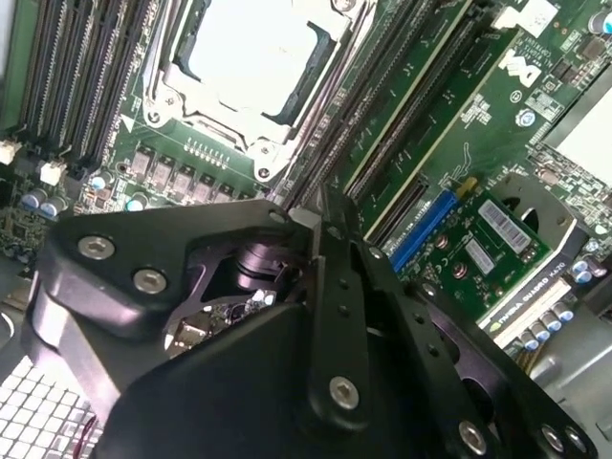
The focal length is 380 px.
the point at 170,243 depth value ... 8.5 centimeters
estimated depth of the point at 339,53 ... 15.6 centimeters
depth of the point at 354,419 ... 6.1 centimeters
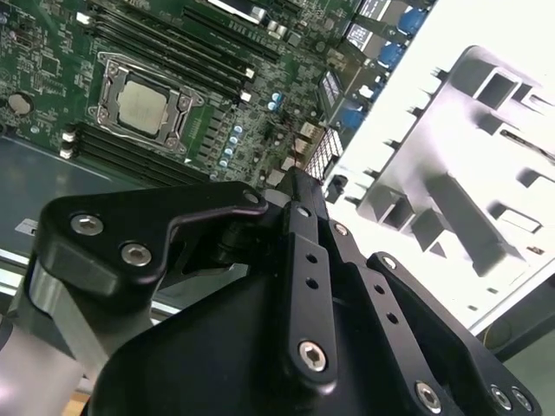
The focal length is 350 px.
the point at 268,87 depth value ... 32.3 centimeters
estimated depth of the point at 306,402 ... 6.1 centimeters
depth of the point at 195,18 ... 29.3 centimeters
